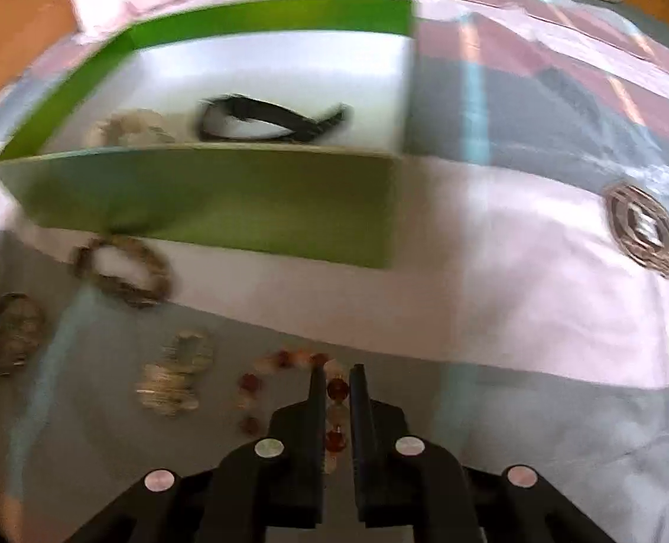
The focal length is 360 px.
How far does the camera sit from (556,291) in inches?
6.52

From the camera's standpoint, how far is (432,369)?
5.96 inches

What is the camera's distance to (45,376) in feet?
0.51

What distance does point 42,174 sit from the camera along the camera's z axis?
157 millimetres

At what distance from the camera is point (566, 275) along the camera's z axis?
170 millimetres

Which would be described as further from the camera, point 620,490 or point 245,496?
point 620,490

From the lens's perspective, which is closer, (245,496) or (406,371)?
(245,496)

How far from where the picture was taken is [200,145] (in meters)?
0.13

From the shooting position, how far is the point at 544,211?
0.19 m

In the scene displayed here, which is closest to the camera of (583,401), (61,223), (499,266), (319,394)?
(319,394)

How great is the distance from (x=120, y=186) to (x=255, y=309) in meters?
0.09

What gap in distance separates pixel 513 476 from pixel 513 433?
8.2 centimetres

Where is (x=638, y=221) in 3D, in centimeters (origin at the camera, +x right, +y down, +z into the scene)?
(21.0, -3.7, 18.5)

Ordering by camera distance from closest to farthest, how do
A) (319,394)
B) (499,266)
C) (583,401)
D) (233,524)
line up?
1. (233,524)
2. (319,394)
3. (583,401)
4. (499,266)

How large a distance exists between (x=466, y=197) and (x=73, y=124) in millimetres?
314

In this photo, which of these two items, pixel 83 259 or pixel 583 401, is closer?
pixel 583 401

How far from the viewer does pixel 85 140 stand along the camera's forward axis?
25.3cm

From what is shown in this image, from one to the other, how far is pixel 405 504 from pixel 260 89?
29.9cm

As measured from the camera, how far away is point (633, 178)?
0.20 m

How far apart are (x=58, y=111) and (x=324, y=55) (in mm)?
231

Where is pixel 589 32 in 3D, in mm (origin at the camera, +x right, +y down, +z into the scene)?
(411, -395, 384)

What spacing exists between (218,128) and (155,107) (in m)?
0.10

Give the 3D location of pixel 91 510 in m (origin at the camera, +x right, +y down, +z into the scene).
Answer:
(-0.119, 0.115, 0.118)
